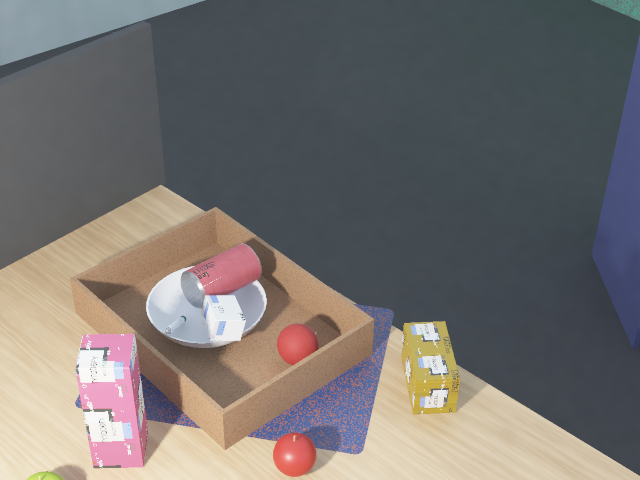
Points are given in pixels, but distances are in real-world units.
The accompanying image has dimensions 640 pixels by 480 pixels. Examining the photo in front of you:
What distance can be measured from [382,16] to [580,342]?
1.98 metres

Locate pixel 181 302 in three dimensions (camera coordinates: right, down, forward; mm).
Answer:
(-232, 105, 1741)

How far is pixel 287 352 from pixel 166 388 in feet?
0.63

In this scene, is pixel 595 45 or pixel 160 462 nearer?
pixel 160 462

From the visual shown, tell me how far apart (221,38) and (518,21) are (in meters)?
1.21

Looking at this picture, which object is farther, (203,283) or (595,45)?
(595,45)

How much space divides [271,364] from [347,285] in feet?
4.18

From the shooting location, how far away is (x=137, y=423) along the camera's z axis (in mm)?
1424

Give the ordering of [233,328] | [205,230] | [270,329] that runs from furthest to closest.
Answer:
[205,230] > [270,329] > [233,328]

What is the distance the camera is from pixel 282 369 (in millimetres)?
1633

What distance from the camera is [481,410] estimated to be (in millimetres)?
1573

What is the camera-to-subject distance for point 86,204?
1.91 m

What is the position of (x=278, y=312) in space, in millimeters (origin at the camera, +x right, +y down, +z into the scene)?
(-69, 121, 1739)

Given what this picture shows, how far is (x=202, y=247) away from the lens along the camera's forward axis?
6.126 feet

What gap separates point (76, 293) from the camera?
66.79 inches

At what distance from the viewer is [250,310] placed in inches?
67.64

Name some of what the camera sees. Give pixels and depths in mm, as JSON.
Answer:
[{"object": "box", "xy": [430, 368], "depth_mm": 1539}]

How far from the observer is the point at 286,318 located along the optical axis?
1.73 meters
